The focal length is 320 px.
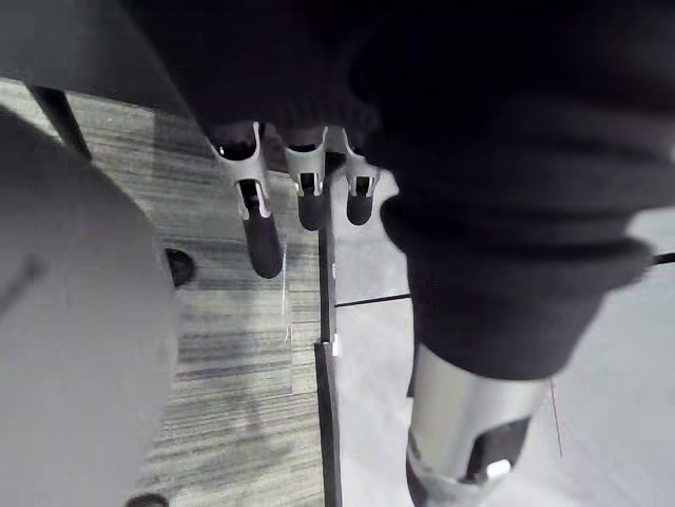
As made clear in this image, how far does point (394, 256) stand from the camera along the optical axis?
524 millimetres

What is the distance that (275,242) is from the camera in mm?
159

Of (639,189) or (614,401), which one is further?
(614,401)

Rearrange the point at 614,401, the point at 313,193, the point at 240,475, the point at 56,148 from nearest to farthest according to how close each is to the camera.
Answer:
the point at 56,148 → the point at 313,193 → the point at 614,401 → the point at 240,475

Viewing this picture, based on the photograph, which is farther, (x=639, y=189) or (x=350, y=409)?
(x=350, y=409)

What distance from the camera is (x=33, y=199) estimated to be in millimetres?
112

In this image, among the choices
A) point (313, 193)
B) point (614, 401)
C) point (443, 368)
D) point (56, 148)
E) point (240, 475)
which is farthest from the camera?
point (240, 475)

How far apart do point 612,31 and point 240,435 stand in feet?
2.25

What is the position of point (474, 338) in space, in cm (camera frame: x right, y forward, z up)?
(2.6, 6.5, -1.5)

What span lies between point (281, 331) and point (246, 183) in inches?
21.78

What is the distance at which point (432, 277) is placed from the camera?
64mm

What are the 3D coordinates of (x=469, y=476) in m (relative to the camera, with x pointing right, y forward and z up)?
(0.031, 0.079, -0.053)

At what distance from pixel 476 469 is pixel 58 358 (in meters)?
0.14

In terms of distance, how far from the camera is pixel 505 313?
0.199ft

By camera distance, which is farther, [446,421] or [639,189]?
[446,421]

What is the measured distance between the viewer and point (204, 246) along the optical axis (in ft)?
1.93

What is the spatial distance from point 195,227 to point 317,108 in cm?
58.3

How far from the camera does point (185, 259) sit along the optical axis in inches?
20.07

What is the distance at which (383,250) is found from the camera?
0.56 metres

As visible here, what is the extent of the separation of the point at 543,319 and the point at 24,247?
0.15m

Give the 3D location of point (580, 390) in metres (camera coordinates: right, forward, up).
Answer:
(0.205, 0.279, -0.111)

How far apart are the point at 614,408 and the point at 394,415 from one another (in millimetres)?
331

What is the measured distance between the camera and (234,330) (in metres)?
0.60
